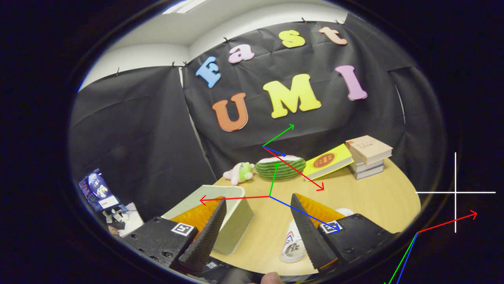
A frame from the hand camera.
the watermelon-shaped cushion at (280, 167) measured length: 0.286 metres.
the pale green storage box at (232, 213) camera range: 0.334 metres.
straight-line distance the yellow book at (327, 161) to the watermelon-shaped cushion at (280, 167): 0.263 metres.
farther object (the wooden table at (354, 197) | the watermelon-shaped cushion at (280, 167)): The watermelon-shaped cushion.
